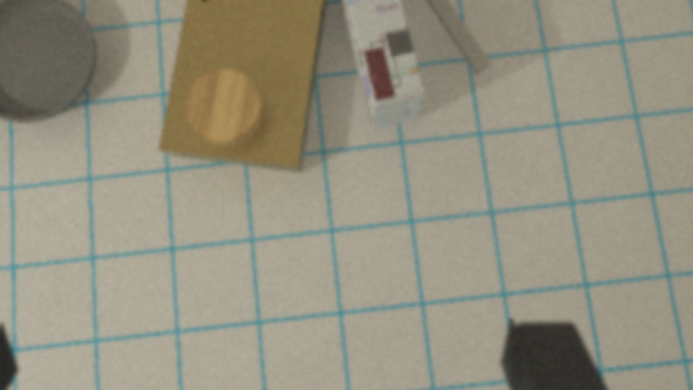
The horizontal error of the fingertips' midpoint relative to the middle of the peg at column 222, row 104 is 4.4 in.
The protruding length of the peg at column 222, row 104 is 0.6 in.
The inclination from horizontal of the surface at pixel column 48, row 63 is 0°.
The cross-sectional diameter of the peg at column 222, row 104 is 1.6 in.
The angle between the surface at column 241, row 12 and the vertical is 90°.
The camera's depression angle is 84°.
